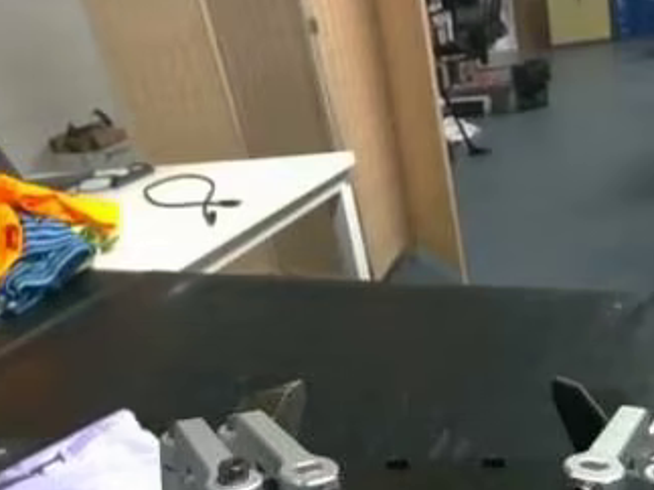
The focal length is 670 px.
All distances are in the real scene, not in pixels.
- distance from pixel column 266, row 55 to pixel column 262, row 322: 1671 mm
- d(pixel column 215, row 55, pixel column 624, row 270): 1637 mm
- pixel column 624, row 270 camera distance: 2265 mm
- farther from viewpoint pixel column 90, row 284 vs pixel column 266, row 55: pixel column 266, row 55
